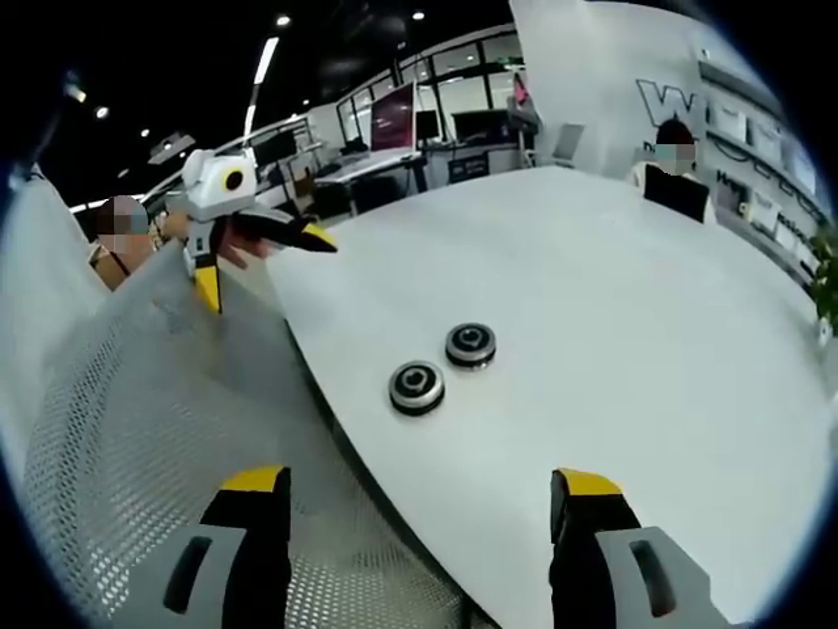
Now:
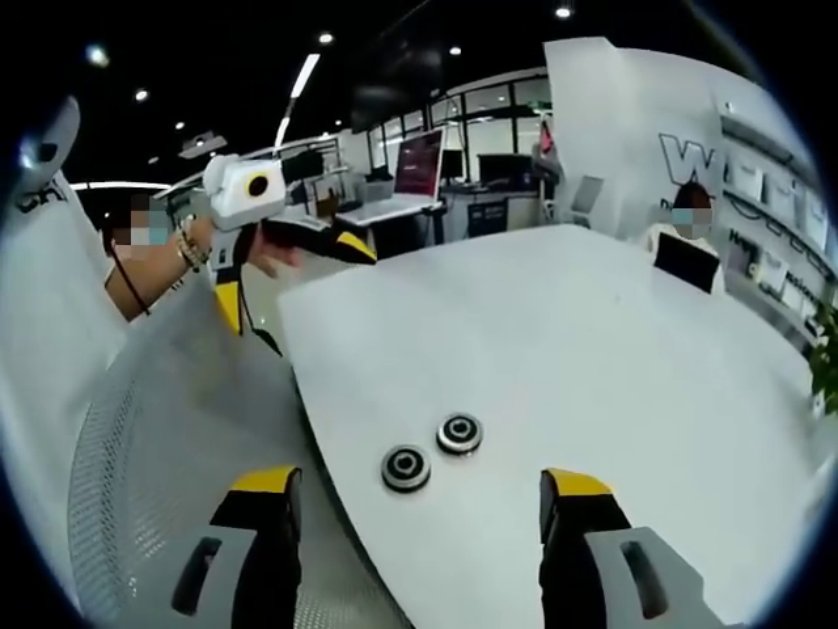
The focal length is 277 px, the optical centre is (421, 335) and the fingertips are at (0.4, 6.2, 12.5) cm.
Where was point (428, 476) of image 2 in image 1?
[441, 392]
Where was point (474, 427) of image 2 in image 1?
[486, 335]
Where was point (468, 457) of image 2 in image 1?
[482, 369]
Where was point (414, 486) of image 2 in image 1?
[426, 406]
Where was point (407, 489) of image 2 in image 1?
[419, 410]
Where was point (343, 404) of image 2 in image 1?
[341, 338]
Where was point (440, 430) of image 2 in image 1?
[449, 341]
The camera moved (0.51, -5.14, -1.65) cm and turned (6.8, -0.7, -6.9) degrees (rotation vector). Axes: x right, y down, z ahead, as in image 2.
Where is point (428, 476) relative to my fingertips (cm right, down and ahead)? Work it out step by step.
Same point in image 1: (441, 392)
Lens distortion: too large to triangulate
Estimated depth: about 21.5 cm
Right of the camera: about 0.6 cm
Down from the camera: about 12.1 cm
Offset = (right, down, depth) - fingertips = (0.6, 12.1, 21.5) - (0.4, 6.2, 12.5) = (0.2, 5.9, 9.0) cm
If I closed now, would that point be between the fingertips? no
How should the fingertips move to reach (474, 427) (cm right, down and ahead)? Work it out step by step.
Same point in image 1: (486, 335)
Lens distortion: too large to triangulate
Estimated depth: about 24.3 cm
Right of the camera: about 4.9 cm
Down from the camera: about 8.6 cm
Offset = (right, down, depth) - fingertips = (4.9, 8.6, 24.3) - (0.4, 6.2, 12.5) = (4.5, 2.4, 11.8) cm
If I closed now, would that point be between the fingertips? no
